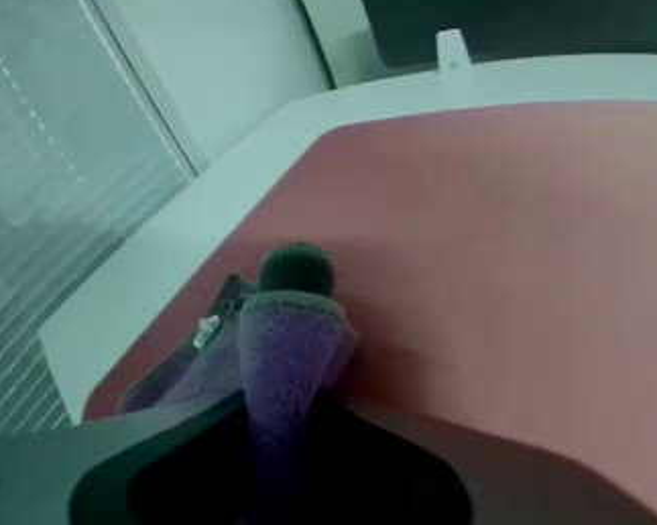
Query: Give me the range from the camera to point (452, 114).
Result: Depth: 31.5 centimetres.
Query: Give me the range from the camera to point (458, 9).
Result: Depth: 34.3 centimetres.
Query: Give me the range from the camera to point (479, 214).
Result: Depth: 20.5 centimetres.
